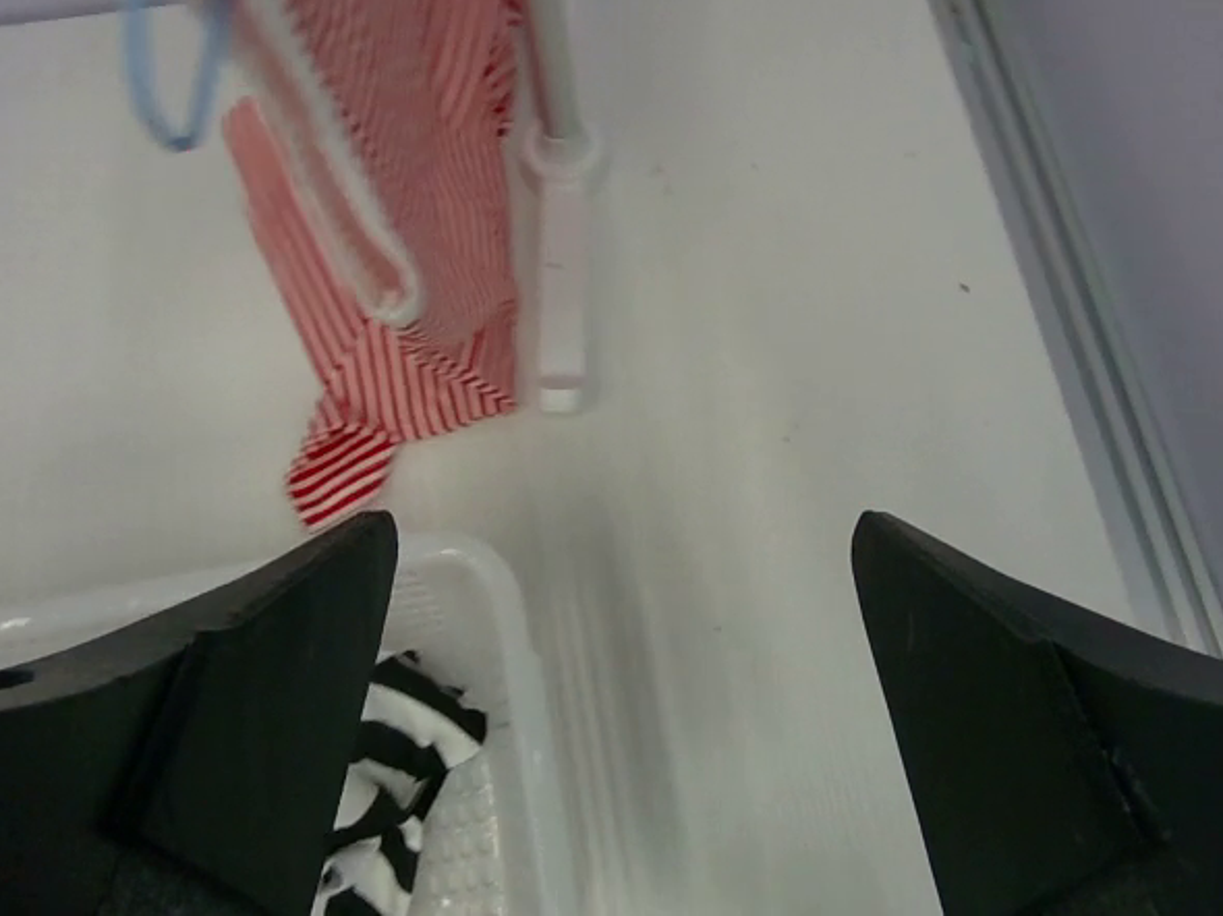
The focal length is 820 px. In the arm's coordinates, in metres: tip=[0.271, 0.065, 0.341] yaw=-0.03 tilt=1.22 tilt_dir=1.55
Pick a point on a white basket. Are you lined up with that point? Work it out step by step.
White basket: at (494, 859)
Going straight down, the gripper lands at: (645, 660)
Gap right in the image ~ -0.080 m
Gap up in the image ~ -0.100 m
Image right, in the arm's axes = (cos(yaw), sin(yaw)) = (cos(-0.03), sin(-0.03)) = (1.000, -0.030)
Image up, in the arm's axes = (-sin(yaw), cos(yaw)) = (0.030, 1.000)
Move = gap right * image right + gap up * image up = -0.080 * (1.000, -0.030) + (-0.100) * (0.030, 1.000) = (-0.083, -0.098) m
Goal = tip + move = (0.271, 0.065) + (-0.083, -0.098) = (0.188, -0.033) m
Length of the move = sqrt((-0.083)**2 + (-0.098)**2) = 0.128 m
Lined up (within 0.02 m)? 0.128 >= 0.02, so no
